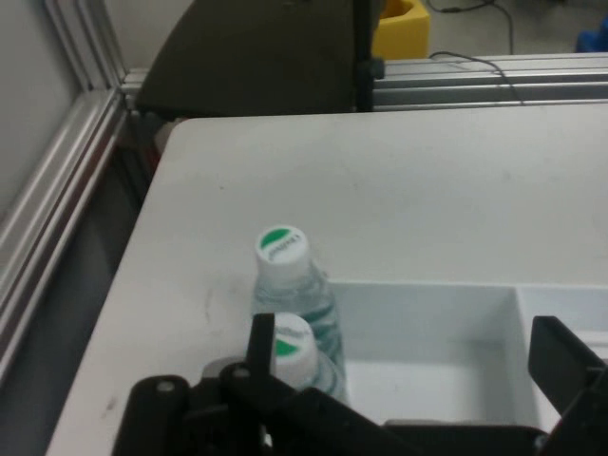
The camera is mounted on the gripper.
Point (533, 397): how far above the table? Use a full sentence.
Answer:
Relative to the table, the height of point (533, 397) is 6.3 cm.
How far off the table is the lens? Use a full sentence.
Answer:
The camera is 43.5 cm above the table.
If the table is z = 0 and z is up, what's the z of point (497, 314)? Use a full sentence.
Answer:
Measured up from the table, point (497, 314) is at 4.3 cm.
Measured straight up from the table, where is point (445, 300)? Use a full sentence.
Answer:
Relative to the table, the height of point (445, 300) is 6.0 cm.
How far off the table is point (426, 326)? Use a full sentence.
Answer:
Point (426, 326) is 2.3 cm above the table.
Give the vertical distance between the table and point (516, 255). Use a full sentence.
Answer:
Relative to the table, the height of point (516, 255) is 0.0 cm.
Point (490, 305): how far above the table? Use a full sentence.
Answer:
Point (490, 305) is 5.5 cm above the table.
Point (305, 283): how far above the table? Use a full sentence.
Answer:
Point (305, 283) is 16.2 cm above the table.
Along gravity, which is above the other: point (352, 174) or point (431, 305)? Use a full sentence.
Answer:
The one that's higher is point (431, 305).
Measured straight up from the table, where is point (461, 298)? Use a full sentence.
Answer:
Measured up from the table, point (461, 298) is at 6.3 cm.
